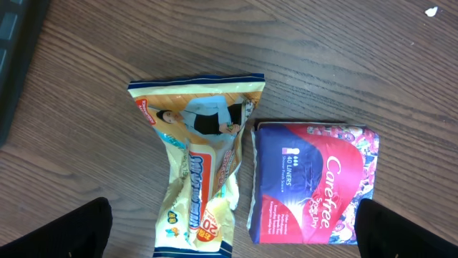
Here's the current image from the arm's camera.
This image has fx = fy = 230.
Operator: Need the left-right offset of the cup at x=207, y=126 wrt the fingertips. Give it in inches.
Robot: Not in the image
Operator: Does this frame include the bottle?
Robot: No
